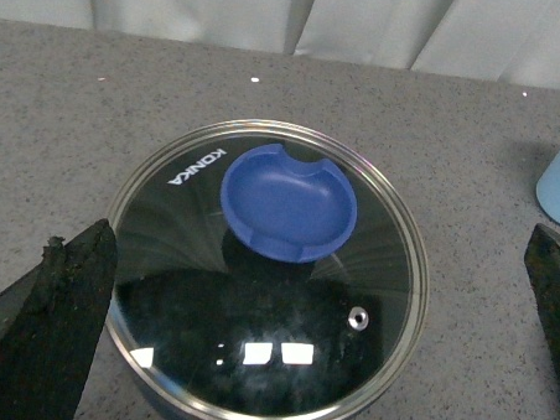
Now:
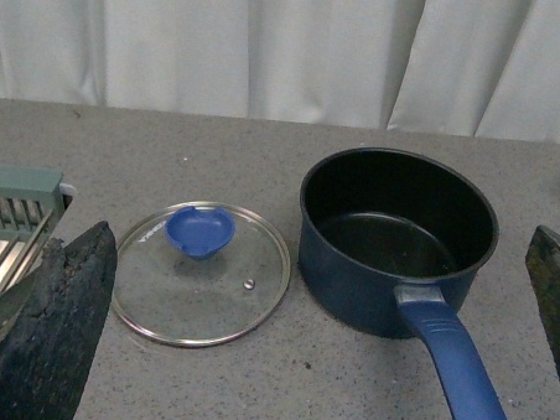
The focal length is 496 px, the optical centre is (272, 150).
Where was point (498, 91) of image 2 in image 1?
[451, 14]
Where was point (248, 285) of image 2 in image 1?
hidden
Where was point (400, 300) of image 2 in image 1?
out of view
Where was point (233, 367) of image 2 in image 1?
out of view
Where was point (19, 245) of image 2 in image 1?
out of view
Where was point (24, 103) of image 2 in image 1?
out of view
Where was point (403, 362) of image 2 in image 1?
out of view
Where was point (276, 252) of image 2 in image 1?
hidden
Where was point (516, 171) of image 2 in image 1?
[457, 129]
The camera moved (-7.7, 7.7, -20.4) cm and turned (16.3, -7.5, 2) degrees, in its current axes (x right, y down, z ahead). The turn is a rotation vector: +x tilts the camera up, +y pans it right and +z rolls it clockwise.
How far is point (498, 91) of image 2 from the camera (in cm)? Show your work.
Match in image 1: (451, 14)
Lens distortion: small
Without the rotation = (451, 14) rotated by (-16.3, 7.5, -2) degrees = (517, 148)
Disparity in y = 148 - 91 = 57 px
Pixels from centre = 148 - 150 = -2 px
Depth = (focal length · move down - pixels from centre · move ahead) / disparity = (496 · 7.7 - (-2) · (-20.4)) / 57 = (3819.2 - 40.8) / 57 = 3778.4 / 57 = 66.3 cm
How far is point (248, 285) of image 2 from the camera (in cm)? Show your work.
Match in image 1: hidden, so can't triangulate
Estimated depth ≈ 43.4 cm
